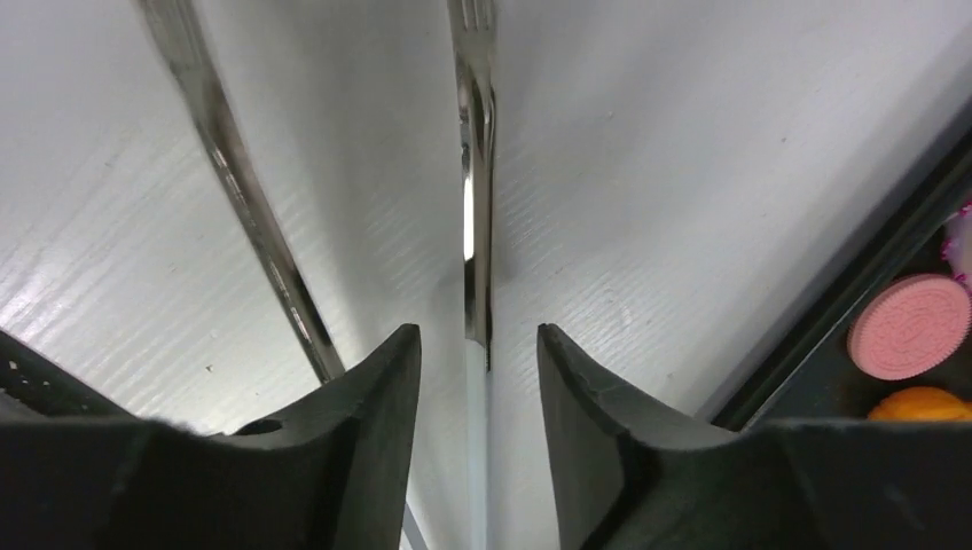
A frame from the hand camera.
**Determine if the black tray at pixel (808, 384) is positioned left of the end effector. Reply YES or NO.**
NO

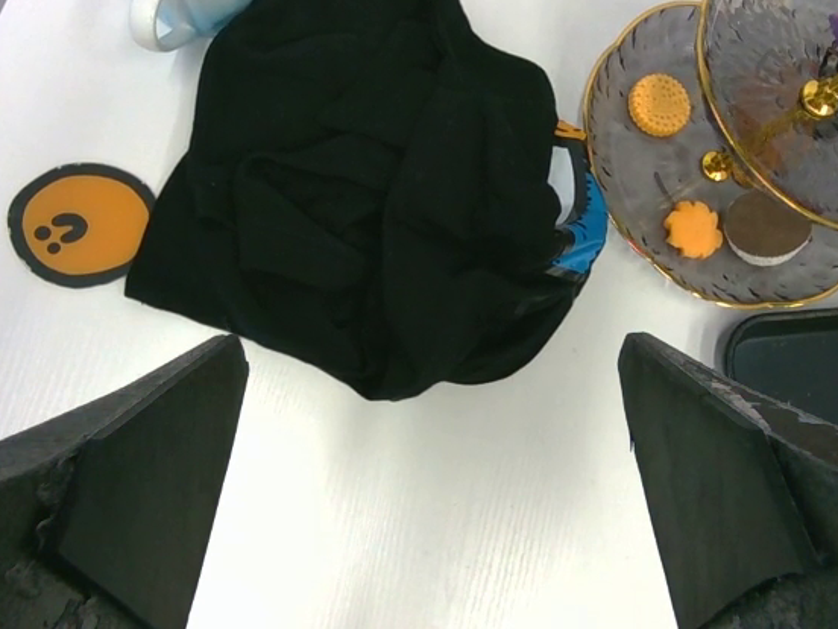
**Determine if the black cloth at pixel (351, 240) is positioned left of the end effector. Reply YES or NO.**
YES

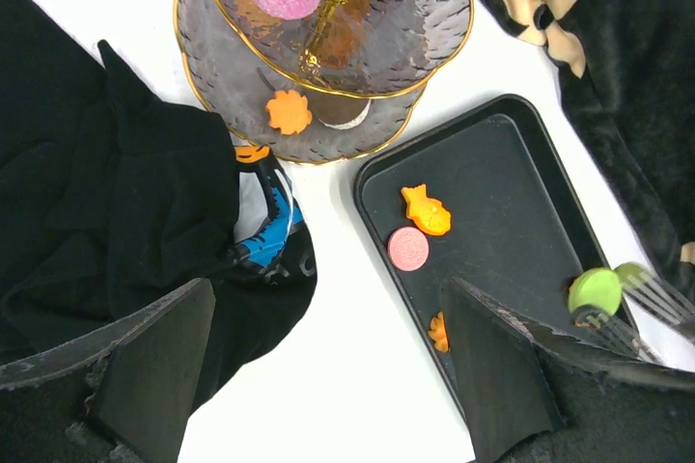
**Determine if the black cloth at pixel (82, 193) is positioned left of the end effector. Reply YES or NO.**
YES

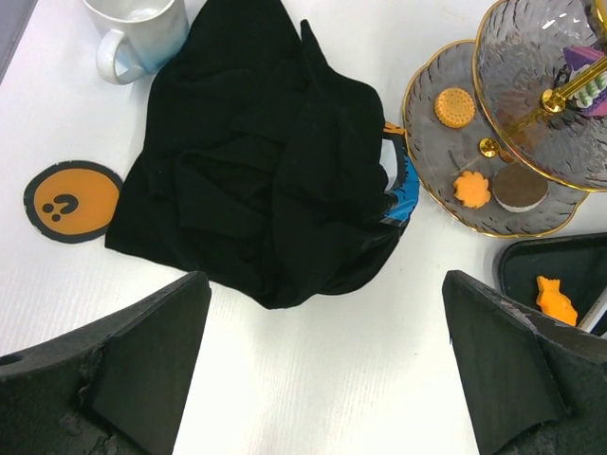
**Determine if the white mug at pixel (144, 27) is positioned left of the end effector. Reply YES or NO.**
YES

